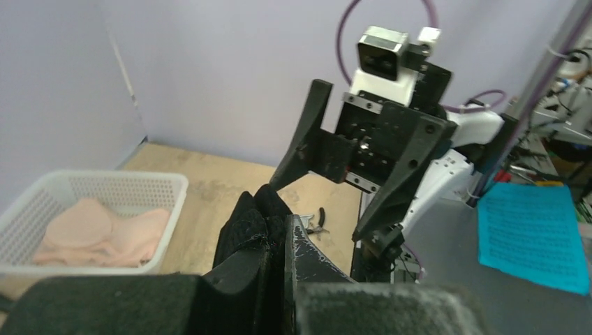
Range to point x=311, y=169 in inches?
Approx. 13.1 inches
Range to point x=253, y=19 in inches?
Approx. 26.9 inches
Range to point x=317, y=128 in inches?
Approx. 12.1 inches
